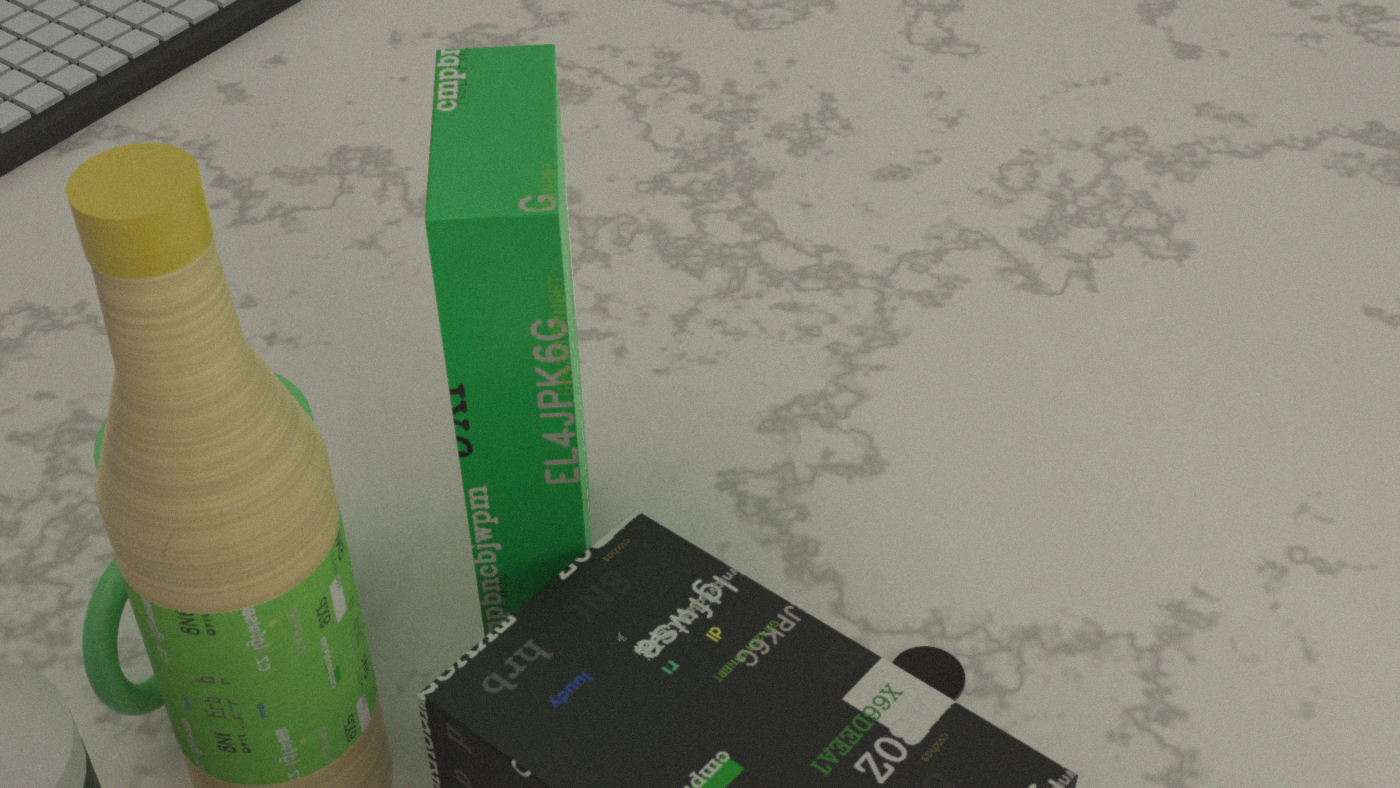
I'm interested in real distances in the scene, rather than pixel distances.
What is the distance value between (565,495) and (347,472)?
5.95 inches

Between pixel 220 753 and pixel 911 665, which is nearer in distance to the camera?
pixel 220 753

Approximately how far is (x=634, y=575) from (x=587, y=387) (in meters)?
0.164

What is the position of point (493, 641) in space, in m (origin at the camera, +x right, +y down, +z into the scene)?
(-0.061, 0.073, 0.537)

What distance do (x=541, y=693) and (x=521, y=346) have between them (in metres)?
0.100

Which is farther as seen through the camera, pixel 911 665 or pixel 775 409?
pixel 775 409

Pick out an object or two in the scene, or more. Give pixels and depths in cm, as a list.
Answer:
- box (508, 316): 50.4 cm

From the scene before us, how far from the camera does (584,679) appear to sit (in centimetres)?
52.6

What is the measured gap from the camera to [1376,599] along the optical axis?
0.622m

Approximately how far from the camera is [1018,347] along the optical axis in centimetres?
72.1

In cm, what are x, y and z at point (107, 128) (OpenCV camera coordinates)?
(-27.5, -12.3, 84.4)

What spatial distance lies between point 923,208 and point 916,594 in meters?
0.223

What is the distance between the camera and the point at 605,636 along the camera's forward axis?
0.538 metres

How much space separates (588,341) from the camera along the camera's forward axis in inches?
28.64

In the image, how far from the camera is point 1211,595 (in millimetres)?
624

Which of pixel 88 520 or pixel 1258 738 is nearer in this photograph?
pixel 1258 738

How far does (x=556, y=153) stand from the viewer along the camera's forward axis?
0.502 m

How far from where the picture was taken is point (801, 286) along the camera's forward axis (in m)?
0.751
